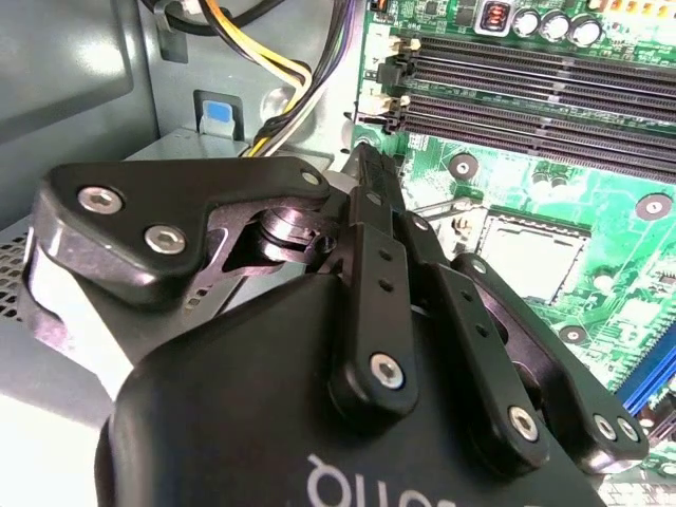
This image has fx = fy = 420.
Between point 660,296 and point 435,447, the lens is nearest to point 435,447.
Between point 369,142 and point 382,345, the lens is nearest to point 382,345.
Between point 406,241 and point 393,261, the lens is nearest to point 393,261.
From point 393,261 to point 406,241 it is 2.8 centimetres.
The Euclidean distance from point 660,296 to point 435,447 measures 17.3 centimetres.
